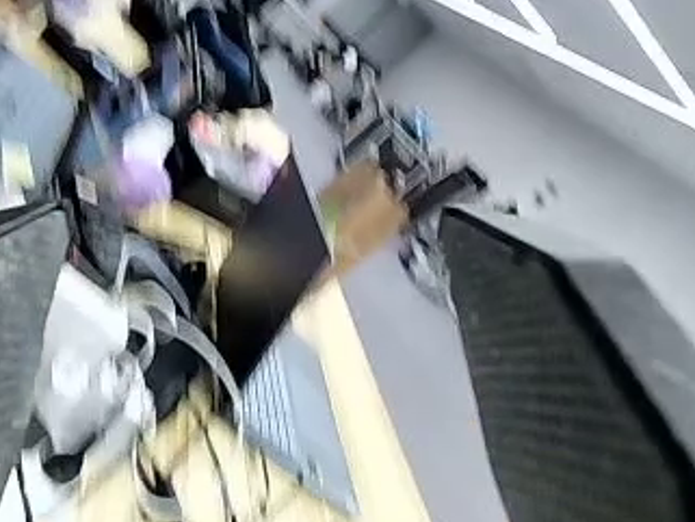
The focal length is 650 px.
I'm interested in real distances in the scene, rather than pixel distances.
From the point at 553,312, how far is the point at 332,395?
104.9 cm

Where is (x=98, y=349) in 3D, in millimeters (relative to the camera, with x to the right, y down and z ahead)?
(-197, 70, 504)

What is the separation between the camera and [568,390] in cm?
7.1

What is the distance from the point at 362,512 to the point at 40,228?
886 millimetres

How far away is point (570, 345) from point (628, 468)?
0.013m

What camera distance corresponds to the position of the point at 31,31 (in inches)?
43.02

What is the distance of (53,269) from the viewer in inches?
3.64

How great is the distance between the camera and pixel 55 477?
1.554ft

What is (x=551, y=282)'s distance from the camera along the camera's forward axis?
7.4cm

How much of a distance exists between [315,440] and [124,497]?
1.251ft

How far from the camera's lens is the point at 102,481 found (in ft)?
1.825

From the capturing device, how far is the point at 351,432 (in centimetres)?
105.2

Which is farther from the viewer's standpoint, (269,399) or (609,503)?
(269,399)

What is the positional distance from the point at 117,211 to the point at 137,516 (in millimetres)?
443

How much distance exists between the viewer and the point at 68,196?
79.9cm

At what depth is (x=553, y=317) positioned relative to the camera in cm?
7.4

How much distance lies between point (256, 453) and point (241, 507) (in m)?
0.097

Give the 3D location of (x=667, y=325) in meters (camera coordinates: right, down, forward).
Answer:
(0.030, 0.006, 0.069)

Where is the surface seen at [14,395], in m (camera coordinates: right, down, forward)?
(-0.043, 0.018, 0.082)
